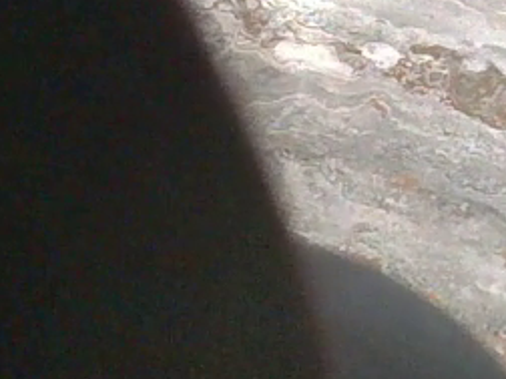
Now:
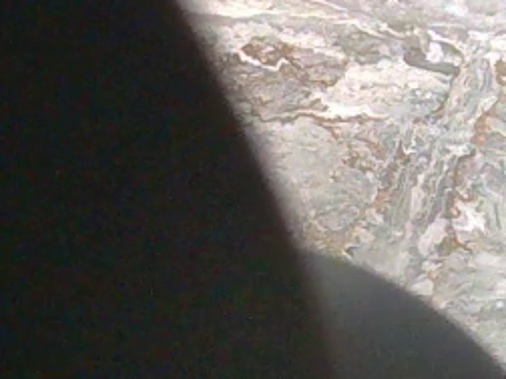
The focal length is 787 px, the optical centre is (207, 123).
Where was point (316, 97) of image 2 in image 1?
out of view
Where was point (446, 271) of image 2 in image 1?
out of view
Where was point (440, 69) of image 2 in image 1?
out of view
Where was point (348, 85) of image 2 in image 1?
out of view
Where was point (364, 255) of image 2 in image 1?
out of view
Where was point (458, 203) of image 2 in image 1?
out of view
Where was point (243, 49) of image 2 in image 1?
out of view
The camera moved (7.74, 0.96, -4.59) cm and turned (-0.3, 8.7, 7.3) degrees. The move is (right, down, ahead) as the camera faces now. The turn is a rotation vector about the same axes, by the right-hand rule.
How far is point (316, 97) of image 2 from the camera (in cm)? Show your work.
In image 1: out of view, so can't triangulate
Depth by eye ≈ 35.2 cm
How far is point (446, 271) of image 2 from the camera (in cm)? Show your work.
In image 1: out of view, so can't triangulate
Depth by eye ≈ 30.0 cm
